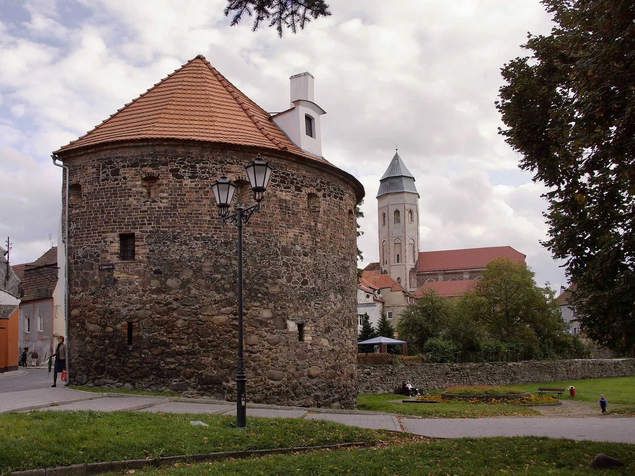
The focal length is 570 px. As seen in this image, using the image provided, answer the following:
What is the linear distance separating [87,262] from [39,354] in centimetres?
2559

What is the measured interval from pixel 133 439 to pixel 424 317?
38.6m

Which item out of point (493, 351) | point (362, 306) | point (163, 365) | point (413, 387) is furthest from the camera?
point (362, 306)

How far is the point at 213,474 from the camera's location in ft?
22.3

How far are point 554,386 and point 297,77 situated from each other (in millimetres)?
24735

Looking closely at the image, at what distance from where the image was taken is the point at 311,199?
54.9 ft

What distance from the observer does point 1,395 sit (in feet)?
43.0

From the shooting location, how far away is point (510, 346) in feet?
132

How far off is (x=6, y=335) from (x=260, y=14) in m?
25.5

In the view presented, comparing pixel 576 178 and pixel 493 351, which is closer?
pixel 576 178

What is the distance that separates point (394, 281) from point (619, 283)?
66.1 meters

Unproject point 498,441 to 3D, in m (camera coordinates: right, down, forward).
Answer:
(2.93, 3.30, 9.38)

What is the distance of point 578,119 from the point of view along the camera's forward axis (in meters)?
8.05

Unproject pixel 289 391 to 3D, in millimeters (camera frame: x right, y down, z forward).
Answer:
(-747, 4015, 15009)

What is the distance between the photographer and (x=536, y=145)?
10859 mm

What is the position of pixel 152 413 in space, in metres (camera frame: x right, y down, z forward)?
(-2.99, 3.17, 10.32)

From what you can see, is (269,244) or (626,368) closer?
(269,244)

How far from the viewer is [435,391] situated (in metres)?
29.9

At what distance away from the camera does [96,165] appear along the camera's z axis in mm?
15078

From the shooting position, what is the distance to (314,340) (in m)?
15.9

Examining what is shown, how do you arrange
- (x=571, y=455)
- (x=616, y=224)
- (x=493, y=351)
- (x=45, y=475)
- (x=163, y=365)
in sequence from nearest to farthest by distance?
(x=45, y=475), (x=571, y=455), (x=616, y=224), (x=163, y=365), (x=493, y=351)

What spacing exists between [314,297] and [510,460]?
8727mm

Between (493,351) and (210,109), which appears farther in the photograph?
(493,351)
